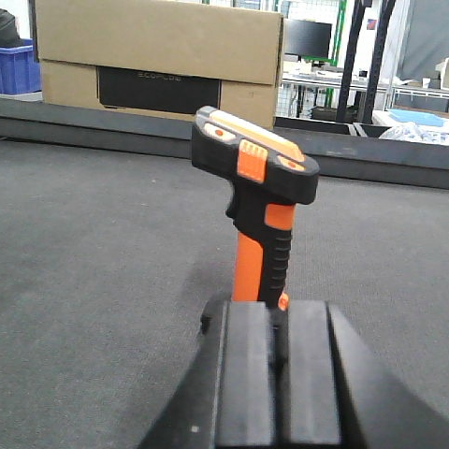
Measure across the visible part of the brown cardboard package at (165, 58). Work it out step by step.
Physical size ≈ 47.6 cm
Opposite edges: (38, 44), (279, 71)
Size in pixels = √((279 - 38)² + (71 - 44)²) = 243 px
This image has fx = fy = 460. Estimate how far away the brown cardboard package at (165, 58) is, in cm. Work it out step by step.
Depth = focal length · physical size / size in pixels = 460 · 47.6 / 243 = 90.1 cm
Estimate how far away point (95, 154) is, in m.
0.926
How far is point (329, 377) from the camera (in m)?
0.090
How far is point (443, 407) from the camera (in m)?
0.342
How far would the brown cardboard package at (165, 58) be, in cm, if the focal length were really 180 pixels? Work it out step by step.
Depth = focal length · physical size / size in pixels = 180 · 47.6 / 243 = 35.3 cm
